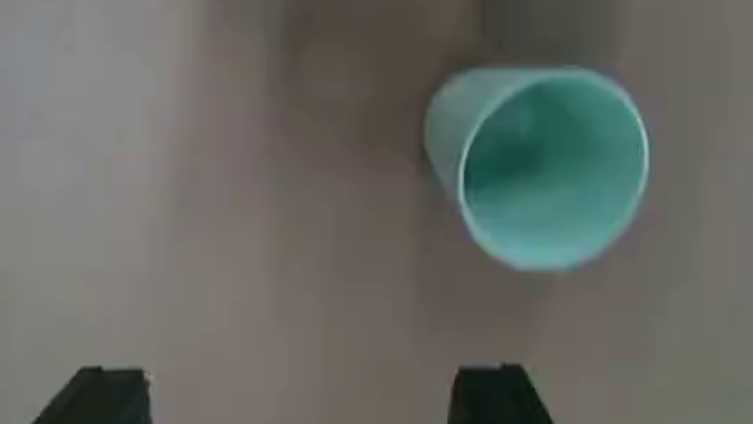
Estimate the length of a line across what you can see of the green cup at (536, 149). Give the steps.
Physical span ≈ 7.7 cm
Opposite edges: (536, 68), (536, 270)
Span in pixels = 270 − 68 = 202 px
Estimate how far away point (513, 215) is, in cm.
30.5
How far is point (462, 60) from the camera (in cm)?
33.0
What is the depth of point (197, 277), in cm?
33.2
